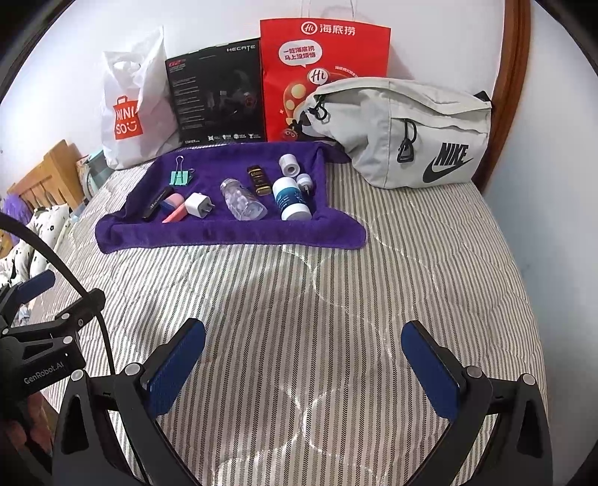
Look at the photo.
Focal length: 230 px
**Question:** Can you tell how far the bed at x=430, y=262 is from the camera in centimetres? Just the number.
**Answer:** 26.8

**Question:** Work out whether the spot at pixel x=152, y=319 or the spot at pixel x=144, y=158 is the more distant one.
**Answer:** spot at pixel x=144, y=158

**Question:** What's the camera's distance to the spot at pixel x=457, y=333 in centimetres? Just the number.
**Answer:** 20.8

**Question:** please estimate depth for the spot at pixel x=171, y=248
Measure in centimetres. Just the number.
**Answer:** 28.2

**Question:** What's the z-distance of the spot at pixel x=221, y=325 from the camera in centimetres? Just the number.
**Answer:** 22.0

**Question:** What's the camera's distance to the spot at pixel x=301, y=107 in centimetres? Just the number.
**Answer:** 36.4

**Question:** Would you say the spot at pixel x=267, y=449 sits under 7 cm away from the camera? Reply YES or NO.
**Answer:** NO

